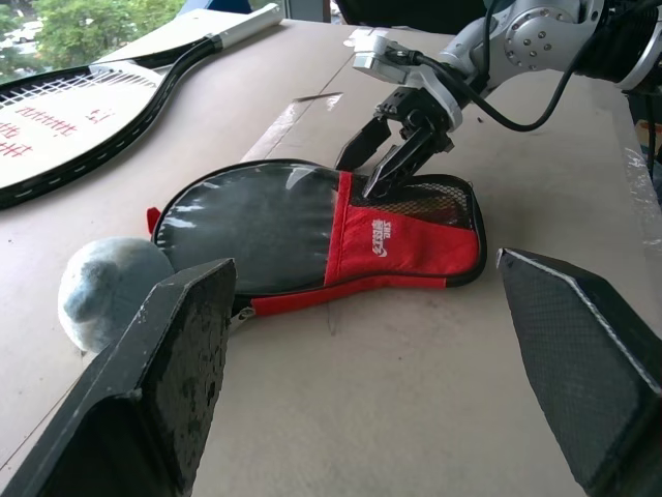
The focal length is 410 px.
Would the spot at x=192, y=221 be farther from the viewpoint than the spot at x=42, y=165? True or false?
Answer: false
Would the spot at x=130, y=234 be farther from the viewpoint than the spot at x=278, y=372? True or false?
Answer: true
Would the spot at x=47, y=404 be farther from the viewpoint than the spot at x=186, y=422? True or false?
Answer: true
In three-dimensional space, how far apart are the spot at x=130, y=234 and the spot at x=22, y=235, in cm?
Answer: 9.3
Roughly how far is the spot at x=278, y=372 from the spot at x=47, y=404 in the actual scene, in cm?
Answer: 13.9
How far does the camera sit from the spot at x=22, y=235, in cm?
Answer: 34.8
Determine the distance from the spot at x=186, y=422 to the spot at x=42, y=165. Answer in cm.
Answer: 45.3
